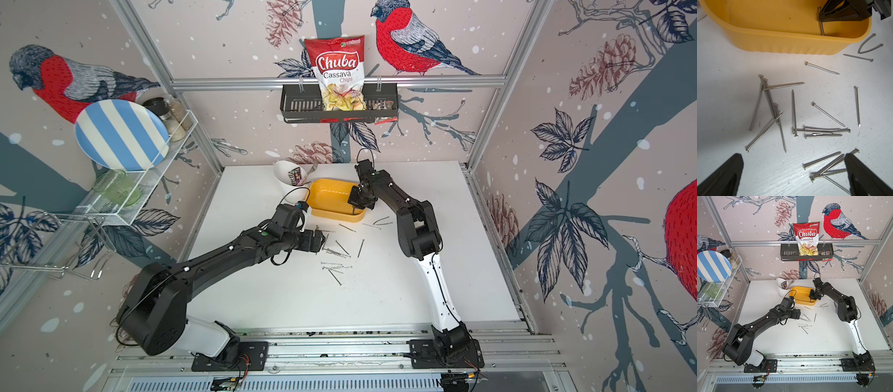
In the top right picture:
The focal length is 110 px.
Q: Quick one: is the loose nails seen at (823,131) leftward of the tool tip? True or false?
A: False.
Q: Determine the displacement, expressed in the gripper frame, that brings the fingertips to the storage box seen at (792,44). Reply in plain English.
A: To land the fingertips on the storage box seen at (792,44), translate the gripper 0.3 cm left, 7.8 cm up and 11.9 cm forward.
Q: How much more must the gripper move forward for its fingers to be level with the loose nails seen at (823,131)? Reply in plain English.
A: Only counting the approach direction, the loose nails seen at (823,131) is forward of the fingertip plane by 8.4 cm.
